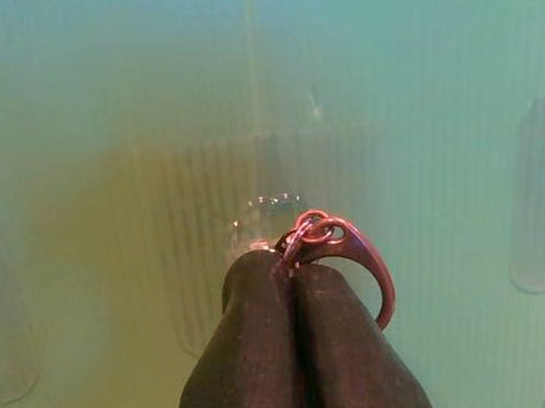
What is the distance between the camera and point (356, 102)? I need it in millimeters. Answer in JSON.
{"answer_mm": 108}
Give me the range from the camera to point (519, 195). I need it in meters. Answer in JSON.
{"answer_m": 0.121}
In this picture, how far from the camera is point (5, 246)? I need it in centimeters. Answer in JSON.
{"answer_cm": 10.1}
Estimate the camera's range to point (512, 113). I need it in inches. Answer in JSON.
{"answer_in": 4.6}
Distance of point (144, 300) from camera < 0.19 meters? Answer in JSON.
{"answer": true}
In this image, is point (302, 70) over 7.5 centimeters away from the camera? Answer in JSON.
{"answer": true}
